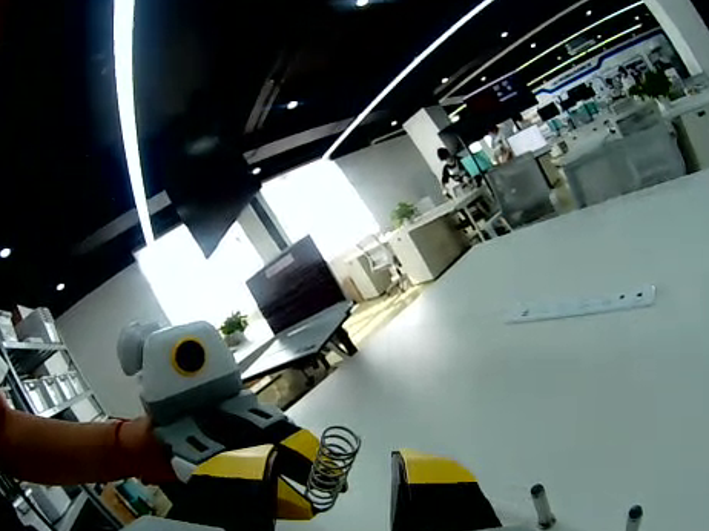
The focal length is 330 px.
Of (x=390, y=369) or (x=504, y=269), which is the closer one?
(x=390, y=369)

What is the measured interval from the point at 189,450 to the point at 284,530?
0.988 feet

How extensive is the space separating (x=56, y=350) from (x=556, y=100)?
7991 millimetres

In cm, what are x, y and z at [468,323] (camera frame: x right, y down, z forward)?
(24.4, 11.7, 65.0)

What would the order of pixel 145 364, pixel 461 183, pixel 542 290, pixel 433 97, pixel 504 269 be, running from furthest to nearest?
1. pixel 433 97
2. pixel 461 183
3. pixel 504 269
4. pixel 542 290
5. pixel 145 364

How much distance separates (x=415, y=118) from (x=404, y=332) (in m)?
5.553

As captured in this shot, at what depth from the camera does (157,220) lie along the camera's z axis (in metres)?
3.613

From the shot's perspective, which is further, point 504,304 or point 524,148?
point 524,148

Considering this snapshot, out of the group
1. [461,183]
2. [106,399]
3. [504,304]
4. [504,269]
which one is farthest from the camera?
[461,183]

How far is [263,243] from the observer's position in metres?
4.265

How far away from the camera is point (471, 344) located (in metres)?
0.559

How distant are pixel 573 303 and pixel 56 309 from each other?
15.694 ft

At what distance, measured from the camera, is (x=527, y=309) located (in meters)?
0.547

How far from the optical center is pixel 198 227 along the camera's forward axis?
1.108 meters

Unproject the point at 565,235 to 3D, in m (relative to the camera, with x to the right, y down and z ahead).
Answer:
(0.572, -0.093, 0.744)

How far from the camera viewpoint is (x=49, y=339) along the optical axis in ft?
6.148

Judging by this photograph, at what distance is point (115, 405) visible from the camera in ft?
9.454

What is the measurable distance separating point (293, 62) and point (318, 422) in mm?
3611

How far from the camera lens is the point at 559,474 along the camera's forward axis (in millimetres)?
211

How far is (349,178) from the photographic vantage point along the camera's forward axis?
5234mm

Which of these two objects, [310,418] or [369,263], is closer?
[310,418]

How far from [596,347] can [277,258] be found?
880 mm

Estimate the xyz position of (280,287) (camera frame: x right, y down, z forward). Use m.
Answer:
(-0.238, 0.070, 1.020)
